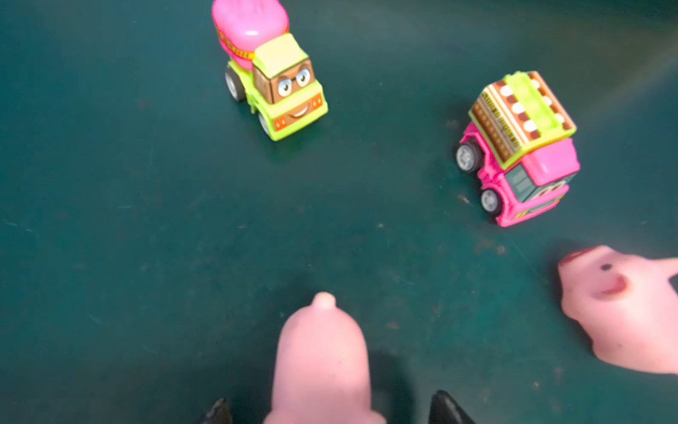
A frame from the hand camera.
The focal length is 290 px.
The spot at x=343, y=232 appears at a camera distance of 4.8 inches.
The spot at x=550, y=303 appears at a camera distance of 4.8 inches.
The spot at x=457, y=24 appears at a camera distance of 7.1 inches.
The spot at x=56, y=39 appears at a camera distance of 5.5 inches.
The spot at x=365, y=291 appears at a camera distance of 4.5 inches.
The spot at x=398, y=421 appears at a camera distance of 3.8 inches.
